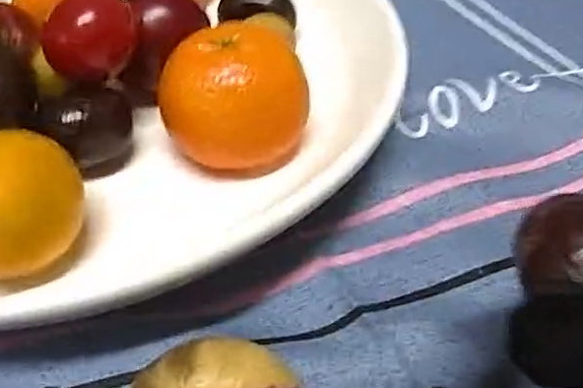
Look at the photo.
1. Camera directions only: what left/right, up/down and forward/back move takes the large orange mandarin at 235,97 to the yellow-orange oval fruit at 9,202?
5.3 centimeters to the left, then 3.0 centimeters down, then 2.9 centimeters back
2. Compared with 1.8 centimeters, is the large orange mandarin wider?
yes
